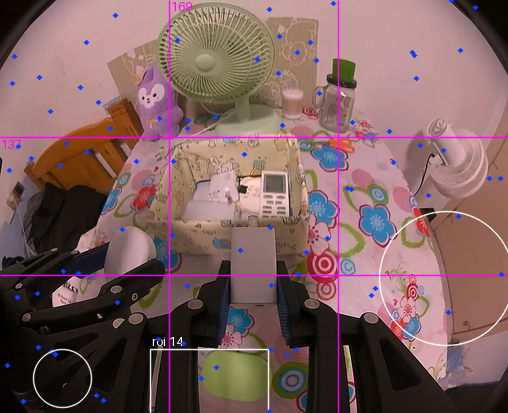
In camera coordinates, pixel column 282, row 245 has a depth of 238 millimeters.
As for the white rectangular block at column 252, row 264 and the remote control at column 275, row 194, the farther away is the remote control.
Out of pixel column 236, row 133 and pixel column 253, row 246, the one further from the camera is pixel column 236, row 133.
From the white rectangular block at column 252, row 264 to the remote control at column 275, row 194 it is 202 millimeters.
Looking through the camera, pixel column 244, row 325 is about 234 millimeters away.
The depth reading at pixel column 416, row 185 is 558 millimeters.
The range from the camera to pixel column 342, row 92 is 332 millimeters.
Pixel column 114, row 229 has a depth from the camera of 340 millimeters.
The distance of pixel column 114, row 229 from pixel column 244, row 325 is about 324 millimeters.
